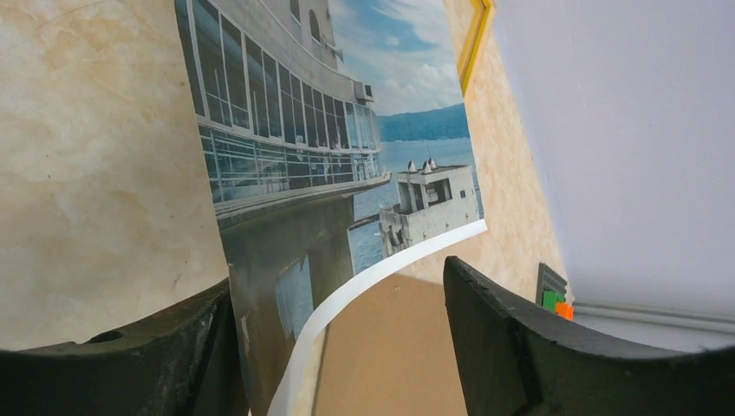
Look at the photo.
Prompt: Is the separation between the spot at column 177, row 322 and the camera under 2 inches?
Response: No

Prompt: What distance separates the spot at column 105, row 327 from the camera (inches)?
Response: 7.3 inches

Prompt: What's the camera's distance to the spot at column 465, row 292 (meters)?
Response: 0.113 meters

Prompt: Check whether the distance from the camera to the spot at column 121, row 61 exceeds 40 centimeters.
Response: No

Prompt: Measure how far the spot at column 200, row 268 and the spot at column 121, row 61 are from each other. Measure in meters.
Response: 0.120 meters

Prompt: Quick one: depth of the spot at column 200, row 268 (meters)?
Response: 0.222 meters

